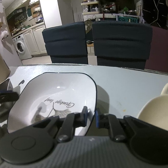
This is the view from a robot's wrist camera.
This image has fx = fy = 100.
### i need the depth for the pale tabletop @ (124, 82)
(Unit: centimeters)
around 24.7 cm

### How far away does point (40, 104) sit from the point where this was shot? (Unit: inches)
around 7.7 in

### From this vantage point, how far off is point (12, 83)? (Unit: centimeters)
around 34.8 cm

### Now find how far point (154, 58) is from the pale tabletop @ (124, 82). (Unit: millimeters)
around 1523 mm

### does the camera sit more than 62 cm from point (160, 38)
yep

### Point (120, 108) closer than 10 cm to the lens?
nope

